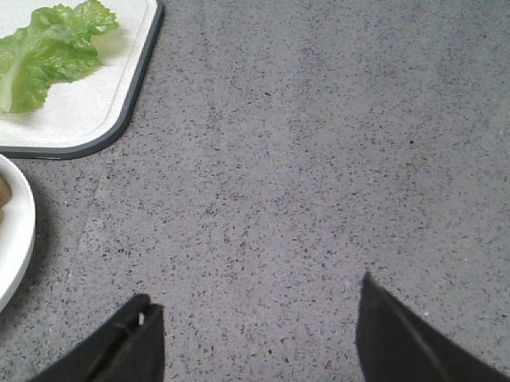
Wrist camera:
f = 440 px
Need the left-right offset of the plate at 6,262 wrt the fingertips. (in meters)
Maybe 0.155 meters to the left.
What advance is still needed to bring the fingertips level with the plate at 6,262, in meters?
Approx. 0.145 meters.
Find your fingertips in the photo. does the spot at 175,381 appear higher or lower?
In the photo, the spot at 175,381 appears lower than the fingertips.
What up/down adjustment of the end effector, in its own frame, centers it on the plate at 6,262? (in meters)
It's 0.060 meters down.
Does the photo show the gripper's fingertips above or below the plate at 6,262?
In the photo, the gripper's fingertips are below the plate at 6,262.
